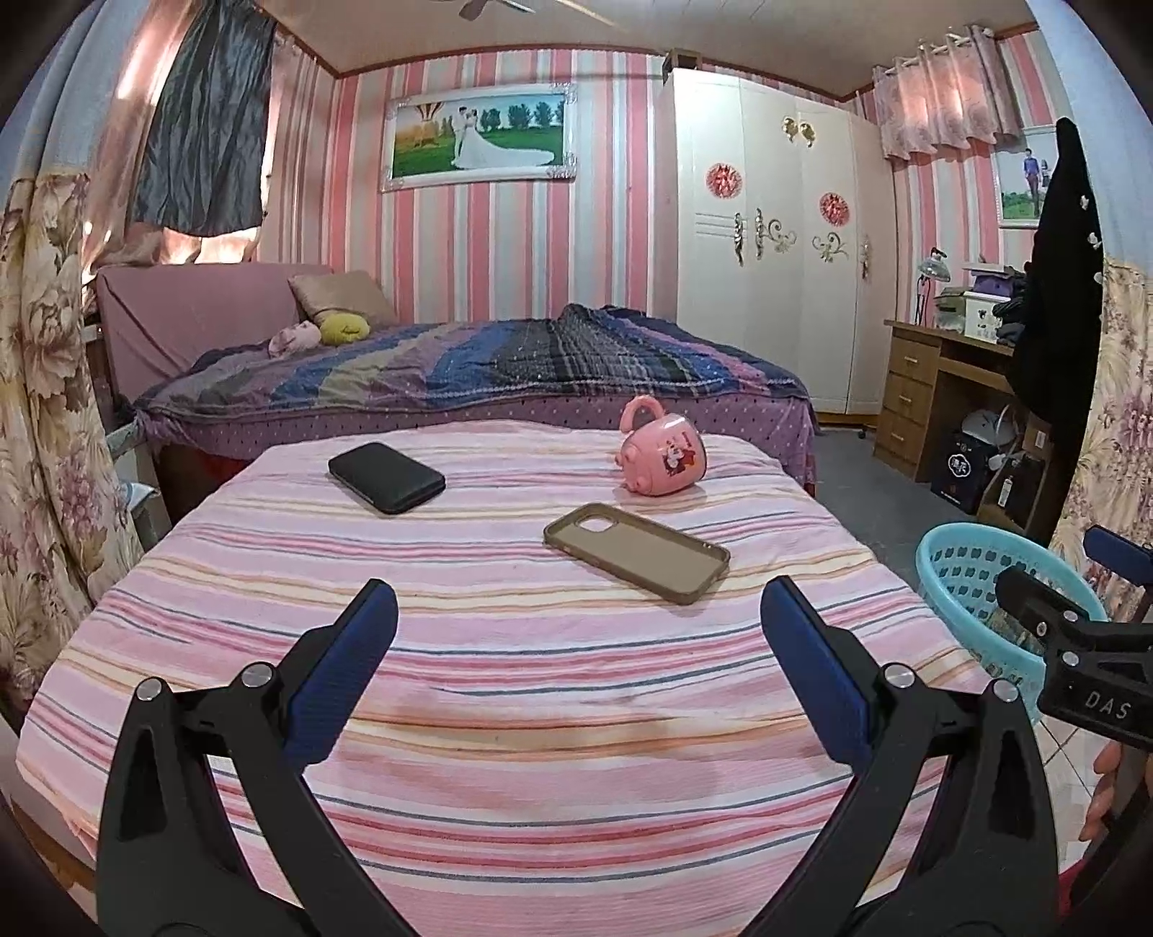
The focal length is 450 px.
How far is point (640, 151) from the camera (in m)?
2.46
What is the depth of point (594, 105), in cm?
231.9
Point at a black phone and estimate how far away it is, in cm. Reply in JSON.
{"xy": [394, 483], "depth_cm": 44.6}
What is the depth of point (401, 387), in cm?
102.0
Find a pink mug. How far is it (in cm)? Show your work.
Location: (662, 457)
Opposite edges: (624, 442), (705, 453)
Apparent size = sqrt((705 - 624)^2 + (453 - 442)^2) = 82 px
Physical size ≈ 8.3 cm
Depth = focal length * physical size / apparent size = 450 * 8.3 / 82 = 45.5 cm
